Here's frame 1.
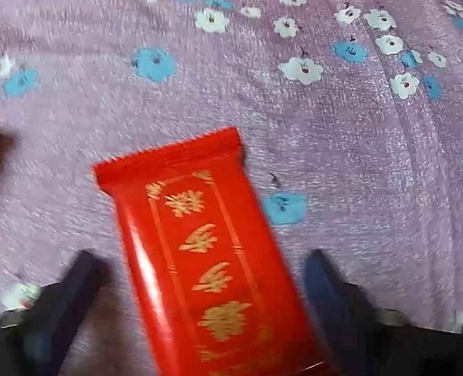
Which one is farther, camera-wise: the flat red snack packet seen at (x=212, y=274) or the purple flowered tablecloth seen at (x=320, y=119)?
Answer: purple flowered tablecloth
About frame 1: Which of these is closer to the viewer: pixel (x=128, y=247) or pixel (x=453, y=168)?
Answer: pixel (x=128, y=247)
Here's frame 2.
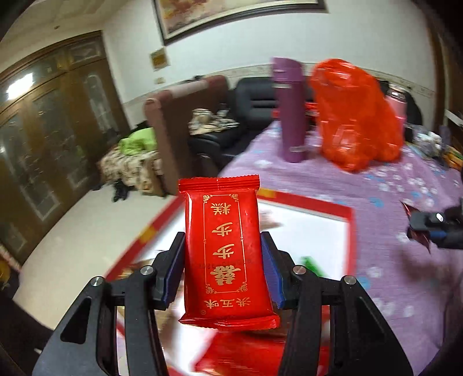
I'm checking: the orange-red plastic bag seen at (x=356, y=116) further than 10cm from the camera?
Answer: Yes.
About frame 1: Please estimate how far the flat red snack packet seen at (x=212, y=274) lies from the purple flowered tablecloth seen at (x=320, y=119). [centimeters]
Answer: 9.7
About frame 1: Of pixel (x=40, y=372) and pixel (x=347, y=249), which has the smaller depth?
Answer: pixel (x=40, y=372)
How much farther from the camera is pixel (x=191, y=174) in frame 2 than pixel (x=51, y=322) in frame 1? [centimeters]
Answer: 141.8
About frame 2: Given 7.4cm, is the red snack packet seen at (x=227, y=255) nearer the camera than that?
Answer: No.
